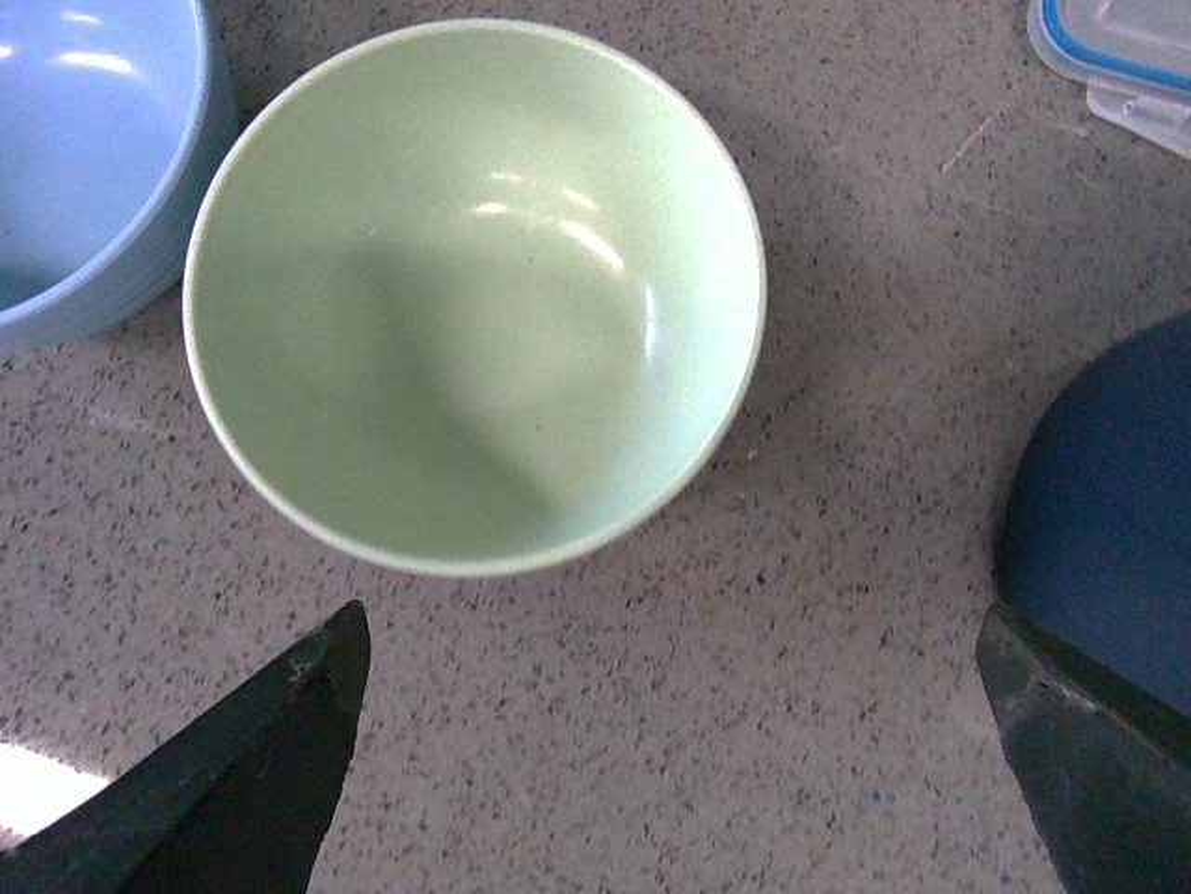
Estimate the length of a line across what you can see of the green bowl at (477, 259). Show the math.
Real size ≈ 13.1 cm
Edge pixels: (185, 298), (763, 298)
Size in the image = 763 - 185 = 578 px
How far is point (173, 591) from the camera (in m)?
0.21
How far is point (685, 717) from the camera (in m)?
0.21
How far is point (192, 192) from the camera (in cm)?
18.3
